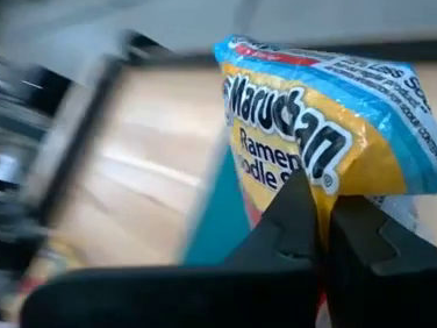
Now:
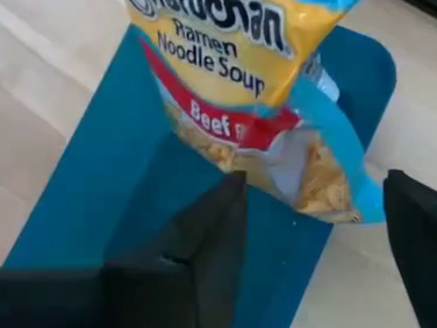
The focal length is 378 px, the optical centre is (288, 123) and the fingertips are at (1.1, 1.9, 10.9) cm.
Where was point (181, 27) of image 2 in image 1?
[245, 139]
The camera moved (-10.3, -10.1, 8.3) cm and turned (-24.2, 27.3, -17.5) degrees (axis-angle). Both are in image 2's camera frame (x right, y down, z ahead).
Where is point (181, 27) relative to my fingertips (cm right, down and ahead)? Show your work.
Match in image 1: (245, 139)
Lens distortion: small
Without the rotation = (245, 139) rotated by (24.2, -27.3, 17.5) degrees = (46, -96)
Parallax in x = 46 - 181 = -135 px
Pixels from centre = 46 - 288 = -242 px
Depth = (focal length * move right - pixels from centre * move ahead) / parallax = (378 * (-10.3) - (-242) * 8.3) / (-135) = (-3893.4 - (-2008.6)) / (-135) = -1884.8 / (-135) = 14.0 cm
Right of the camera = (x - centre x) * depth / focal length = (181 - 288) * 14.0 / 378 = -4.0 cm
Down from the camera = (y - centre y) * depth / focal length = (27 - 123) * 14.0 / 378 = -3.6 cm
From the fingertips = (right, down, depth) - fingertips = (-4.0, -3.6, 14.0) - (1.1, 1.9, 10.9) = (-5.1, -5.5, 3.1) cm
Would the fingertips close on that exact spot? no
